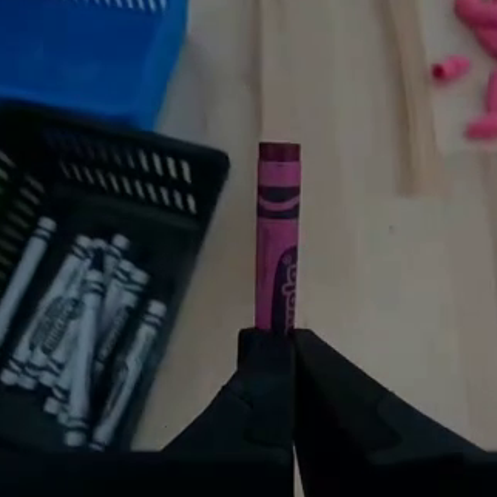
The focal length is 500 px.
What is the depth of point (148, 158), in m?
0.22
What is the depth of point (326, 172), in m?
0.26
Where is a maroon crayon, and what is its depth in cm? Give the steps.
Location: (278, 238)
Edges: (275, 330), (279, 142)
Size in pixels = √((279 − 275)² + (330 − 142)²) = 188 px
True size ≈ 3.8 cm
Distance from the camera = focal length × true size / size in pixels = 500 × 3.8 / 188 = 10.1 cm
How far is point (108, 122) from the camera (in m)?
0.22
